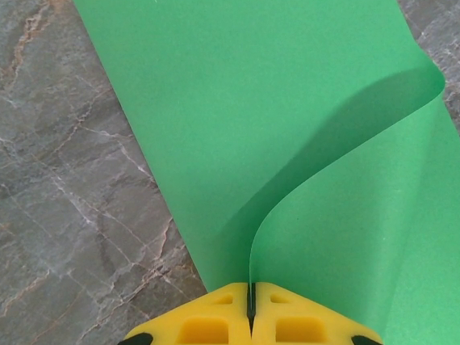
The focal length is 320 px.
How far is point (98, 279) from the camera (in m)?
0.093
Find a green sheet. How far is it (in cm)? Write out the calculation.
Location: (298, 139)
Endpoints: (180, 230), (446, 109)
Size in the image = √((446 − 180)² + (230 − 109)²) = 292 px
Real size ≈ 9.3 cm
Depth = focal length × real size ÷ size in the image = 320 × 9.3 ÷ 292 = 10.2 cm
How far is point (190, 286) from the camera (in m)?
0.095
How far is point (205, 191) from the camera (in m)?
0.095
